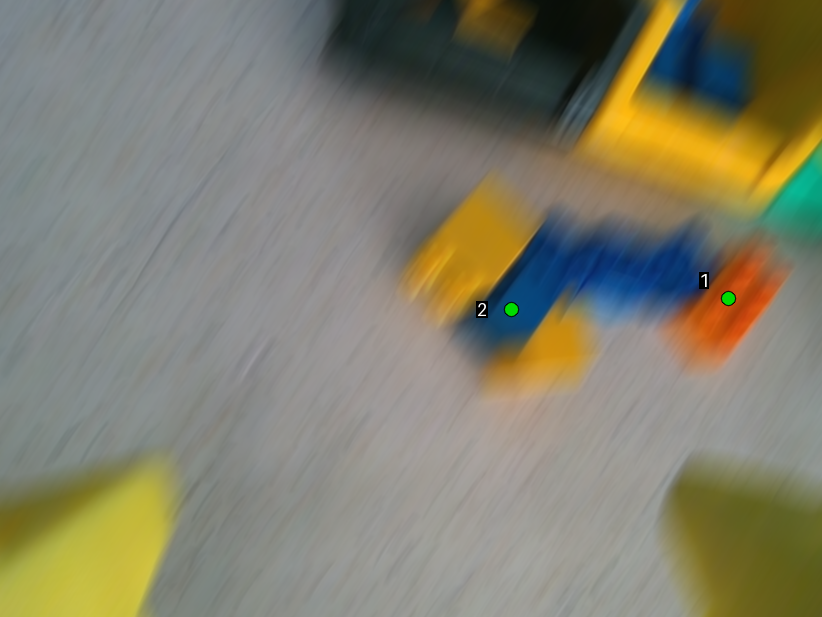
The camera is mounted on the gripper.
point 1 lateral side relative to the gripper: Right.
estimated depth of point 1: 10.1 inches.
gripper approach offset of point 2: 4.4 inches.
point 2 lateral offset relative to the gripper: Right by 1.5 inches.
